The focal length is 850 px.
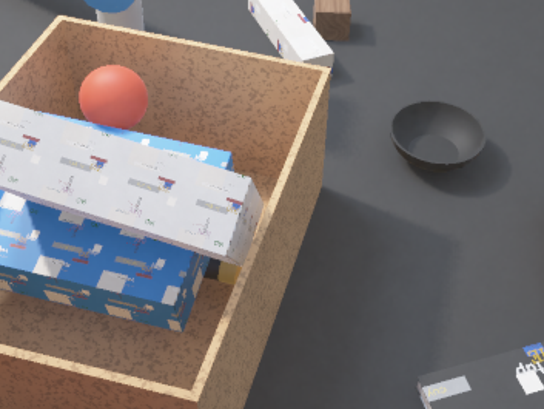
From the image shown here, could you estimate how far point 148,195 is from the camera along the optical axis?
64.7 centimetres

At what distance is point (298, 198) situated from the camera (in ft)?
2.76

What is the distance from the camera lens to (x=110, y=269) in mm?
767

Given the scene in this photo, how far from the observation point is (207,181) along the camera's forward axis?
646 mm

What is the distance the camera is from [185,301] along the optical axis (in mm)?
781

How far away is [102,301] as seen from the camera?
30.89 inches

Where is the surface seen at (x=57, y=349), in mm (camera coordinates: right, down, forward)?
(-200, 136, 830)

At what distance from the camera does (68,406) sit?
657 mm

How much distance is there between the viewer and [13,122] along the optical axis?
2.166 feet

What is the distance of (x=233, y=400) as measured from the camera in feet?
2.41
